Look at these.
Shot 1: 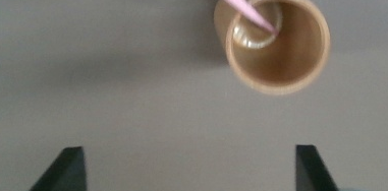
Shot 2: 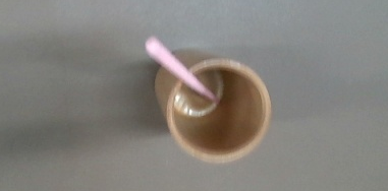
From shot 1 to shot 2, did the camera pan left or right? right
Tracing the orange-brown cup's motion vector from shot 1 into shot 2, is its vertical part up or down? down
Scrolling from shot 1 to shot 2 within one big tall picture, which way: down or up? up
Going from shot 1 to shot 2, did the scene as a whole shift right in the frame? no
